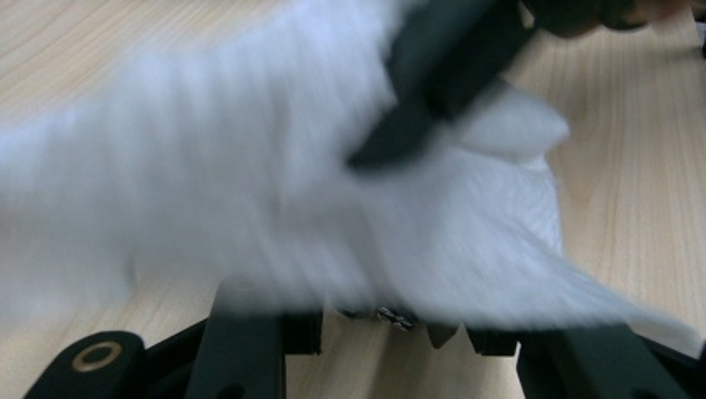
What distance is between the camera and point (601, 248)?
0.139m

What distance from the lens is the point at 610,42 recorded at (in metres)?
0.214

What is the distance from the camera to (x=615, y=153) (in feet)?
0.545

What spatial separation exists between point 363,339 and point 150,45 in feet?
0.640

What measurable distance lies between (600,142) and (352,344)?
0.149 meters

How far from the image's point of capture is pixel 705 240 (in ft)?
0.467

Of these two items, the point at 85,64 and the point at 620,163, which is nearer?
the point at 620,163

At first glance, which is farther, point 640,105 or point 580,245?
point 640,105

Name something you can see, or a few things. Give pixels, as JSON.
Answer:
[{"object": "blurred wipe", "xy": [250, 167]}]

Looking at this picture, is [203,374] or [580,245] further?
[580,245]

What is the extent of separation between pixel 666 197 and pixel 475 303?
0.144 m

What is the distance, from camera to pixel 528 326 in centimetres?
6.3

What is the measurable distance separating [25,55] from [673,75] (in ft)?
1.161

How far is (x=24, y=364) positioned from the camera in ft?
0.368

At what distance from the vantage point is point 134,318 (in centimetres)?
11.8

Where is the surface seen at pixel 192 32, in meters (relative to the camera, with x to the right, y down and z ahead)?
(-0.094, -0.098, 0.209)

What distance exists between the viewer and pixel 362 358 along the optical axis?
0.116 metres

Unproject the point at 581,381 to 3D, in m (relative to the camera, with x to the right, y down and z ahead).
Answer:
(0.031, 0.024, 0.048)
